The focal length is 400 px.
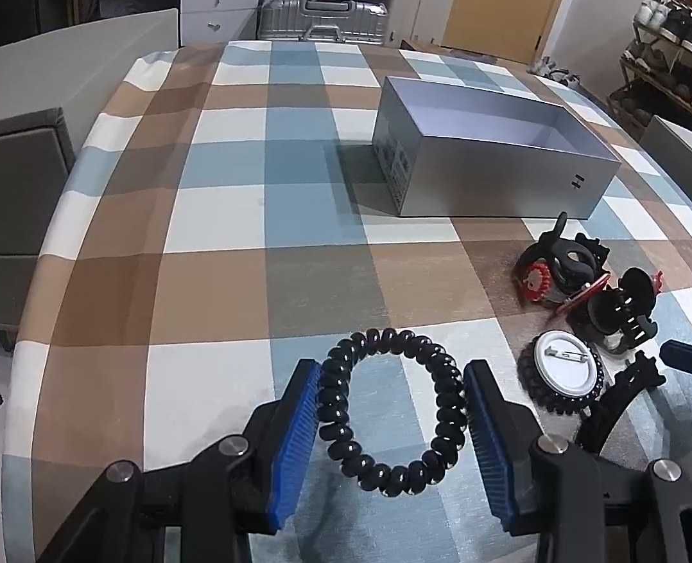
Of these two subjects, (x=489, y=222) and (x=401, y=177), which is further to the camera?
(x=489, y=222)

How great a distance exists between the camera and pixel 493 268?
24.2 centimetres

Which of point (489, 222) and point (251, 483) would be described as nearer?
point (251, 483)

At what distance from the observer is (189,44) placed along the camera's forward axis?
138.0 centimetres

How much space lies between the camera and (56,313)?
0.181 meters

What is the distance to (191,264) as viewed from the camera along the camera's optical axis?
0.217 metres

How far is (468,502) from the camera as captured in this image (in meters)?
0.148

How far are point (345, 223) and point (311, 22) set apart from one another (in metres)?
1.309

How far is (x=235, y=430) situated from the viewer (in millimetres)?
161

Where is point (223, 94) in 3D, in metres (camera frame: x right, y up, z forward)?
(-0.131, 0.188, 0.360)

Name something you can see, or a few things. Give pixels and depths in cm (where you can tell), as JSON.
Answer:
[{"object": "black coil band", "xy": [392, 416]}, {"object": "checked cloth", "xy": [277, 193], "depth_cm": 26.5}]

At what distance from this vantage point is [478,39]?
1974mm

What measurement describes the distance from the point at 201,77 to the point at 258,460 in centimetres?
42.9

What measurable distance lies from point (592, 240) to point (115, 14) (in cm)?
197.0

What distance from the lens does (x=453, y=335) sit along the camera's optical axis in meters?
0.206

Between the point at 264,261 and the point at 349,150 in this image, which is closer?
the point at 264,261

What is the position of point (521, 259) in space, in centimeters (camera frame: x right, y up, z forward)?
(11.7, 1.5, 24.5)

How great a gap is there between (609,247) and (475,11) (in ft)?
7.365
